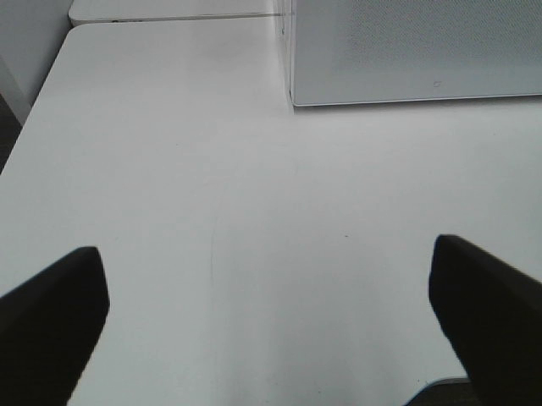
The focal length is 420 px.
the worktop seen at (212, 169) camera distance: 48.6 centimeters
pixel (152, 113) minus pixel (36, 377) depth: 46.2 centimeters
farther target (pixel (539, 369), pixel (361, 346)): pixel (361, 346)
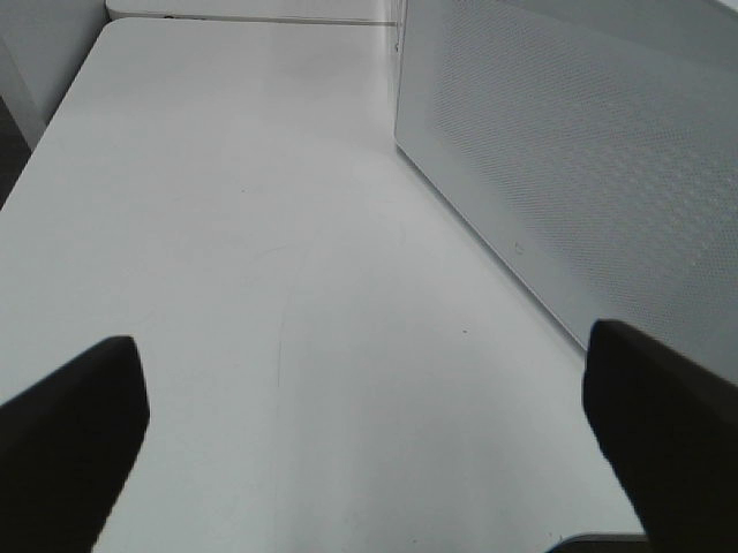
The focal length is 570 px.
pixel (249, 35) camera distance: 67.4 centimeters
pixel (377, 385) minus pixel (716, 154) depth: 12.5 centimeters
farther target (the white perforated panel seen at (577, 172), pixel (634, 442)): the white perforated panel seen at (577, 172)
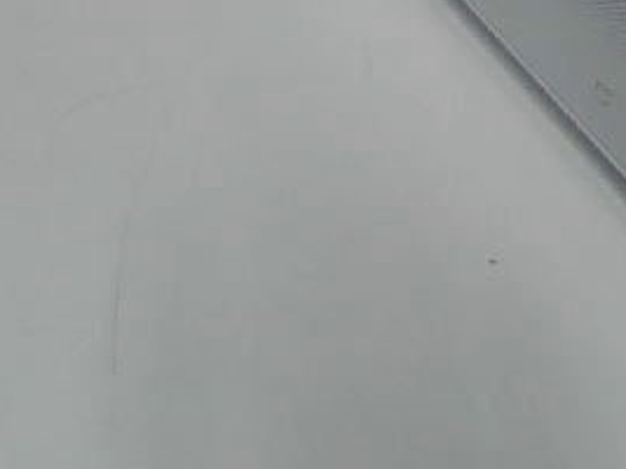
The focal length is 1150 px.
pixel (331, 78) camera distance: 47.0 centimeters
